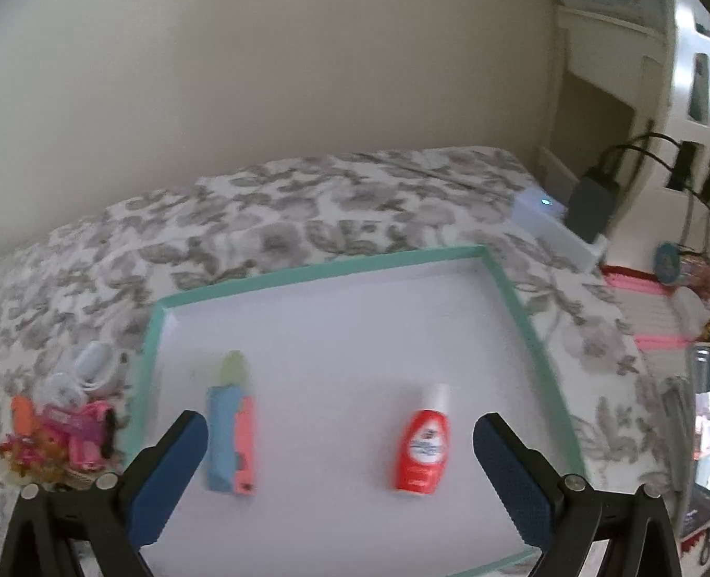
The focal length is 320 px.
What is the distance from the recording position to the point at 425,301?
259 mm

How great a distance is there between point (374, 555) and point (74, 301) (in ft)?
1.401

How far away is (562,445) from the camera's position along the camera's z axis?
0.533 ft

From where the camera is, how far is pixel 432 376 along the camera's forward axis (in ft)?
0.710

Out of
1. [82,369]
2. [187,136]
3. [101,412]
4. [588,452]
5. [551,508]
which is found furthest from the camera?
[187,136]

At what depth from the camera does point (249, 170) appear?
442 mm

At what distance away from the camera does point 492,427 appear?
88mm

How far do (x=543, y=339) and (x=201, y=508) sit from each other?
0.951 ft

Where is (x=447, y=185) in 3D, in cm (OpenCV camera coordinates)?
(11.6, -13.1, 37.7)

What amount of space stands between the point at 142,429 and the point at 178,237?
24.9 cm

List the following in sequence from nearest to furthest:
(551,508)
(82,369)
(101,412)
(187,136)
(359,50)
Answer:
(551,508)
(101,412)
(82,369)
(359,50)
(187,136)

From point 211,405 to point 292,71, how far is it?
1.468 feet

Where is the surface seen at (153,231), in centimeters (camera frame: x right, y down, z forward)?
(-27.2, -8.4, 37.2)

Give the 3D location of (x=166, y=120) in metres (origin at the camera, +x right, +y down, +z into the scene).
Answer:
(-0.297, -0.282, 0.402)

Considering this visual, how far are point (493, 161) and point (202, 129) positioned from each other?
44.9 cm

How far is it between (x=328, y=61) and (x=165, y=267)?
0.360m

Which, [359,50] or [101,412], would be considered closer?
[101,412]

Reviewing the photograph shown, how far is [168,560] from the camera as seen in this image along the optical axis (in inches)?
5.11

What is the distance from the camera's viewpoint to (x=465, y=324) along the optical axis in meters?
0.243

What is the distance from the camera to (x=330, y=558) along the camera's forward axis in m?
0.139

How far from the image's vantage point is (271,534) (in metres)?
0.150

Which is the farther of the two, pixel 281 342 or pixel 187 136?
pixel 187 136

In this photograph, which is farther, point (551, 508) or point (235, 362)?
point (235, 362)
